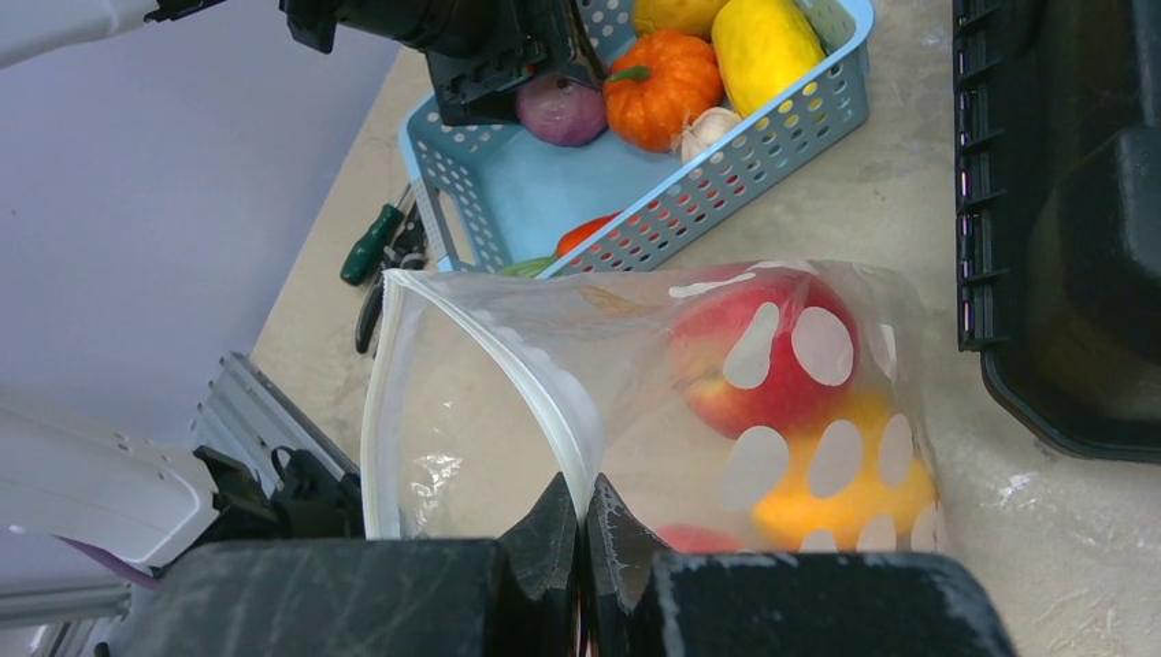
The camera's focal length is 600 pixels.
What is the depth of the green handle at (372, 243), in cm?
57.9
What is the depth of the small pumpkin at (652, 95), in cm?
39.4
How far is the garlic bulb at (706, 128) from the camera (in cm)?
36.4
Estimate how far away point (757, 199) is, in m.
0.397
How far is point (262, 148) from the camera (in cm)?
62.1
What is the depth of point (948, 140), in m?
0.344
